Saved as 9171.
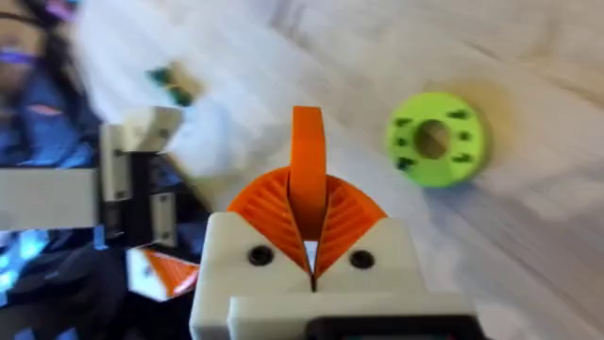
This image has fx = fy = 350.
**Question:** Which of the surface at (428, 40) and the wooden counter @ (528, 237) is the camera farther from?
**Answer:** My answer is the surface at (428, 40).

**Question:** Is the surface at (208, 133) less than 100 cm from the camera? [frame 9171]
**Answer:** Yes.

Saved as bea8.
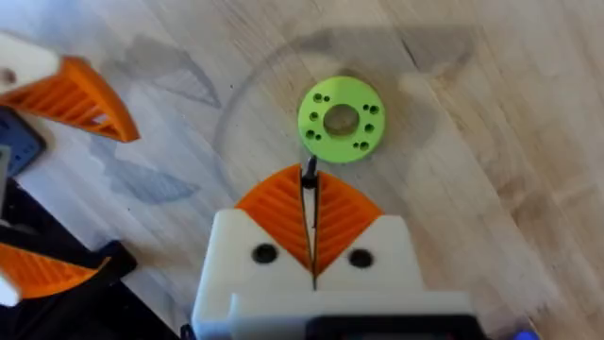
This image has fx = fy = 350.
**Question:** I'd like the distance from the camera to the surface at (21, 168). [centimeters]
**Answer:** Somewhere near 39.4 cm.

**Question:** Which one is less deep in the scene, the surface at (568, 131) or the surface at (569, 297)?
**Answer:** The surface at (568, 131) is nearer.

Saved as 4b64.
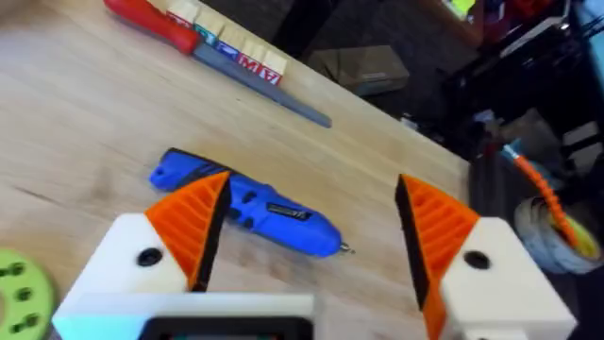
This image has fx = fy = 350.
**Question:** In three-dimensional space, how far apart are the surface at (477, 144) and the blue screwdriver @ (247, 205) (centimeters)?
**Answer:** 215.7 cm or so.

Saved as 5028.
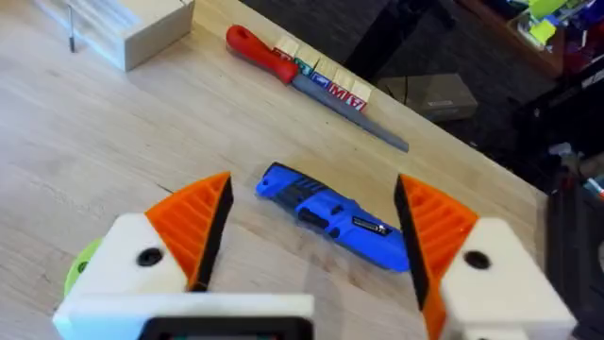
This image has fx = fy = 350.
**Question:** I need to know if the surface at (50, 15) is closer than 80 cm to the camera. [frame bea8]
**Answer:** Yes.

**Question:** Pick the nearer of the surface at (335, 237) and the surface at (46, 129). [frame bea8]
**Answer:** Should be the surface at (335, 237).

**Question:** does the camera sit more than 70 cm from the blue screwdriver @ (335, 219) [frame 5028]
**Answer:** No.

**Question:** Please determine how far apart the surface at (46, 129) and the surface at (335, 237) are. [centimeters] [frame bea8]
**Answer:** Somewhere around 39.1 cm.

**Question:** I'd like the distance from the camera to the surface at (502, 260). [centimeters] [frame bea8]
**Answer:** Estimated at 41.5 cm.

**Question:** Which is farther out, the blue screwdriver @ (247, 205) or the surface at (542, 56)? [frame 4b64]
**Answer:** the surface at (542, 56)

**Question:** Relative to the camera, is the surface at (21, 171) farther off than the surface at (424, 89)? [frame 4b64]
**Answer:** No.

